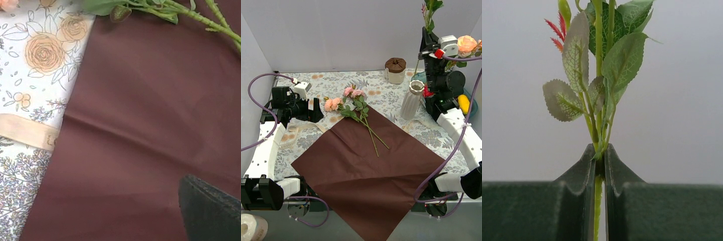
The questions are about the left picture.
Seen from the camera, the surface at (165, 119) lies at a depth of 375 mm.
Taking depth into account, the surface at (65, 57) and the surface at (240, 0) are 216 mm apart.
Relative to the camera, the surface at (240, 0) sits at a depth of 414 mm.
